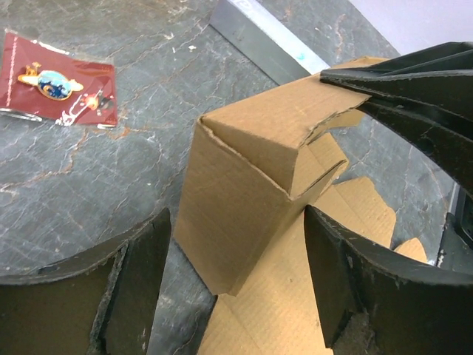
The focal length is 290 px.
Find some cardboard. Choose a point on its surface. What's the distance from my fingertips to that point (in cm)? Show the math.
Where the fingertips would meet: at (236, 216), depth ≈ 14.9 cm
Cardboard: at (263, 158), depth ≈ 10.9 cm
Ahead = object depth - fingertip depth = 10.9 - 14.9 = -4.0 cm
Right of the fingertips ≈ 1.1 cm
Down from the fingertips ≈ -2.7 cm
Distance = √(ahead² + right² + down²) = √((-4.0)² + 1.1² + (-2.7)²) = 4.9 cm
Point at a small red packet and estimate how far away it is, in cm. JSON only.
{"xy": [46, 85], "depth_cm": 19.4}
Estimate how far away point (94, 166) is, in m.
0.19
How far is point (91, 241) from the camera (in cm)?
17.1
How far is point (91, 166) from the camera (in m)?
0.19
